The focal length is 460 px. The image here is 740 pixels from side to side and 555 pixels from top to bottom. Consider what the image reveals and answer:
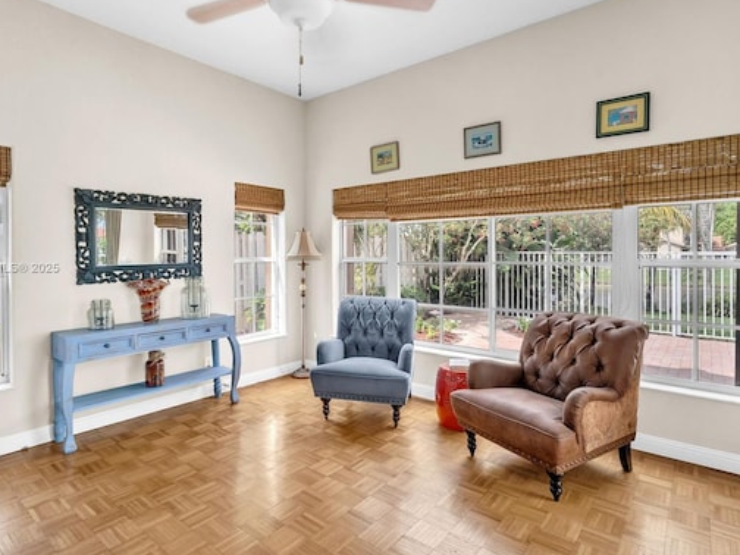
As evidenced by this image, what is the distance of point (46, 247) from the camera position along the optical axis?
313 cm

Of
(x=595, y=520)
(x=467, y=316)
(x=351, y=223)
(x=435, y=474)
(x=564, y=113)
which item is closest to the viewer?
(x=595, y=520)

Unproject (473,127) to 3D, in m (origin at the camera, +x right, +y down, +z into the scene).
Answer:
(0.86, -1.27, 3.92)

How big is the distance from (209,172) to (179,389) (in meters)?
2.00

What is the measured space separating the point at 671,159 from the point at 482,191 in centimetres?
130

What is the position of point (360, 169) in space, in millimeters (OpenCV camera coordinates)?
(-107, -1115, 4712)

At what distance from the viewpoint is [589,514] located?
243 centimetres

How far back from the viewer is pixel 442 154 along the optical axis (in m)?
4.14

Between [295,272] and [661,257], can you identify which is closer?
[661,257]

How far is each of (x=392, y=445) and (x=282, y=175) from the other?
304 centimetres

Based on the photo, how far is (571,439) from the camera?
252 cm

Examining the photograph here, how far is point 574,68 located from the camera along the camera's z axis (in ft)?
11.2

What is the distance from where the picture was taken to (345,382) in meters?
3.57

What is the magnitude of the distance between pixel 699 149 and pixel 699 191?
0.26 meters

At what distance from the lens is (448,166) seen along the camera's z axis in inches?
162

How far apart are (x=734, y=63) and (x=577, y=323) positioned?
1.80 metres

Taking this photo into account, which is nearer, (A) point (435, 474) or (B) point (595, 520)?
(B) point (595, 520)

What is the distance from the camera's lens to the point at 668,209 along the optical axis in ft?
10.7

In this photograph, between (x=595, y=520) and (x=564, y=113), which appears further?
(x=564, y=113)

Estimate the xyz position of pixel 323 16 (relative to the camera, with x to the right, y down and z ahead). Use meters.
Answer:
(-0.23, -1.27, 2.21)

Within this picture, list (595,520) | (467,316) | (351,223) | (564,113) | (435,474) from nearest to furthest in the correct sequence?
(595,520), (435,474), (564,113), (467,316), (351,223)

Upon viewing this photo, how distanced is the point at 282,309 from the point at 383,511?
9.59 feet

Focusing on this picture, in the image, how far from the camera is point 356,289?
5.01m
